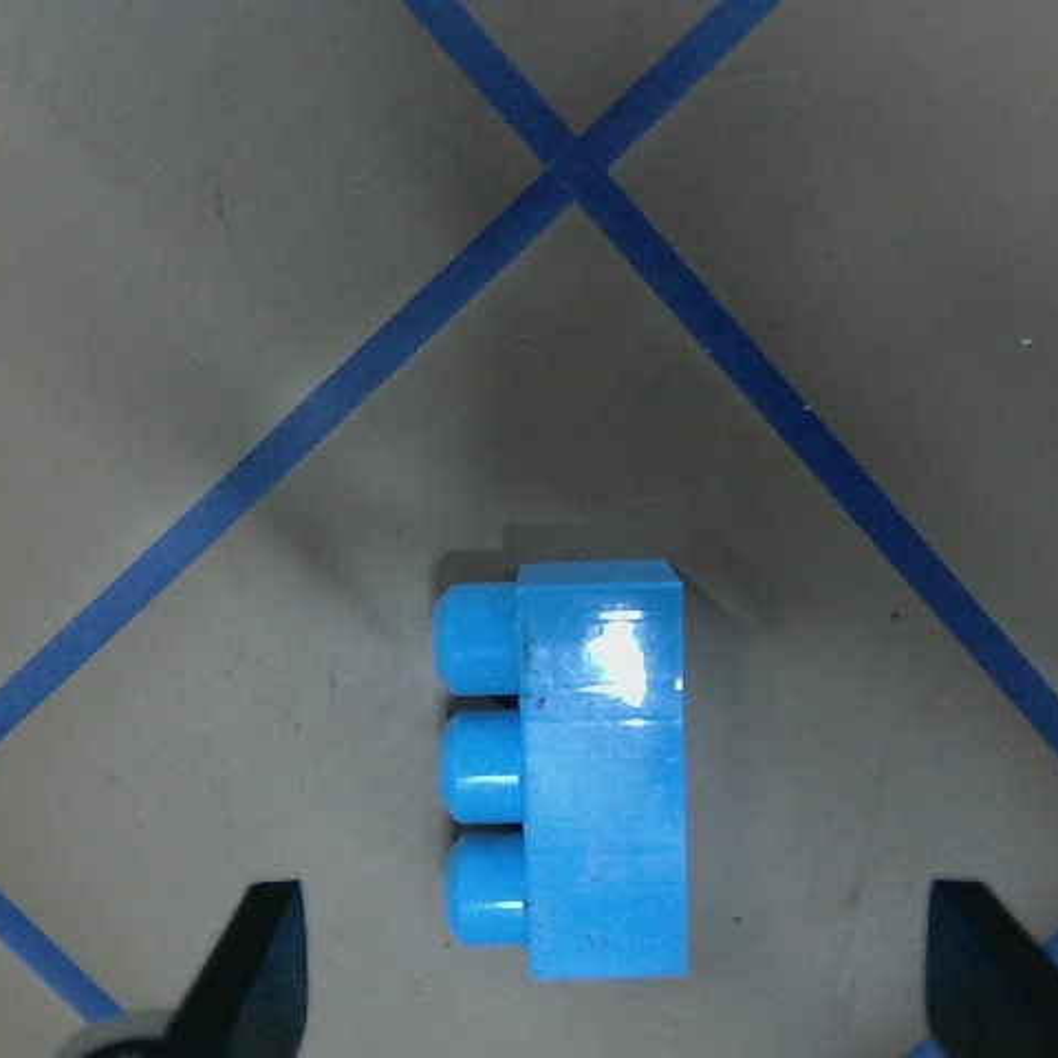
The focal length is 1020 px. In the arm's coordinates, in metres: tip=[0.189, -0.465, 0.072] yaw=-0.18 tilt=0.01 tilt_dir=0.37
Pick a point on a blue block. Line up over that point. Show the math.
Blue block: pixel (578, 765)
Spot straight below the gripper: (598, 761)
Offset right in the picture ≈ -0.005 m
Offset up in the picture ≈ -0.001 m
Picture right, in the arm's axes = (cos(yaw), sin(yaw)) = (cos(-0.18), sin(-0.18)) = (0.984, -0.179)
Picture up, in the arm's axes = (-sin(yaw), cos(yaw)) = (0.179, 0.984)
Move = offset right × picture right + offset up × picture up = -0.005 × (0.984, -0.179) + (-0.001) × (0.179, 0.984) = (-0.005, 0.000) m
Target = tip + move = (0.189, -0.465) + (-0.005, 0.000) = (0.184, -0.465) m
Length of the move = √((-0.005)² + 0.000²) = 0.005 m
Lined up before moving (within 0.02 m)? 0.005 < 0.02, so yes
